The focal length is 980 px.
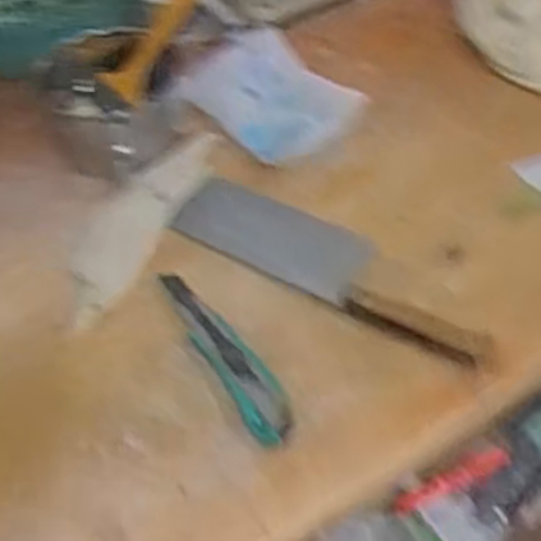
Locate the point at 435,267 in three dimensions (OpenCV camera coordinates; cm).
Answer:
(13.4, -0.2, 80.2)

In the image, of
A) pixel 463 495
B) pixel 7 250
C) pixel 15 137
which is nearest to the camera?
pixel 7 250

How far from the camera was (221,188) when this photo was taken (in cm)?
88.2

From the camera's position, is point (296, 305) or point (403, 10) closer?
point (296, 305)

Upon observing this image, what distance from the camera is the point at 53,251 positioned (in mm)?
840

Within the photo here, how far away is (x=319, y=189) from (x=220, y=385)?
9.18 inches

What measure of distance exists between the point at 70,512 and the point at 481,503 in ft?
2.02

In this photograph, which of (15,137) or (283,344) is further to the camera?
(15,137)

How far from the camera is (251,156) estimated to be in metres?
0.91

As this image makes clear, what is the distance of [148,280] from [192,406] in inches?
4.97

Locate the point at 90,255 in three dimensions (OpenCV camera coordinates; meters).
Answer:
(-0.152, -0.013, 0.826)

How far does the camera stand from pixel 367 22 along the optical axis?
1039 mm

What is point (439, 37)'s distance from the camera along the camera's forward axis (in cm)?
101.0

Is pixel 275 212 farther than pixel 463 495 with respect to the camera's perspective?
No

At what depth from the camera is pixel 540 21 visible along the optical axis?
3.162ft

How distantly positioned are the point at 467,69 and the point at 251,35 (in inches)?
8.64

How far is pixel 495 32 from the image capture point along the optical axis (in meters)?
0.98

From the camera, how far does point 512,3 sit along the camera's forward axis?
3.232 feet

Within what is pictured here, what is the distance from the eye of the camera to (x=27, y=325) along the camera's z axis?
2.589 ft

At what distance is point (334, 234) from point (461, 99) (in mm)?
217

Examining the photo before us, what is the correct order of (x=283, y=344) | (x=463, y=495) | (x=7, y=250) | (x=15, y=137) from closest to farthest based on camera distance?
(x=283, y=344), (x=7, y=250), (x=15, y=137), (x=463, y=495)

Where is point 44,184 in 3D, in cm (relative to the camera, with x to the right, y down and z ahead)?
(-21.2, -8.0, 91.3)

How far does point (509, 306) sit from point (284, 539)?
0.814 ft
